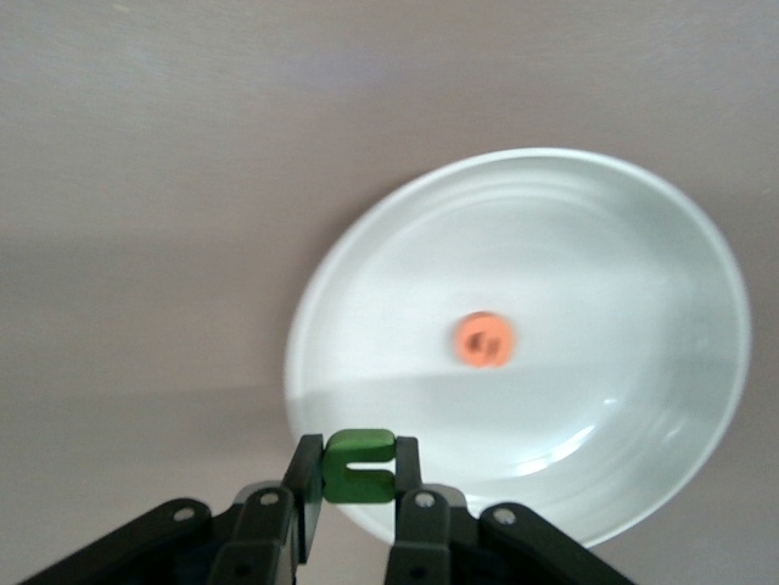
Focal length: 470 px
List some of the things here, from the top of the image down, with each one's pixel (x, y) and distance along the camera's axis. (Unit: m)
white plate: [627, 307]; 0.213 m
orange round disc: [482, 339]; 0.215 m

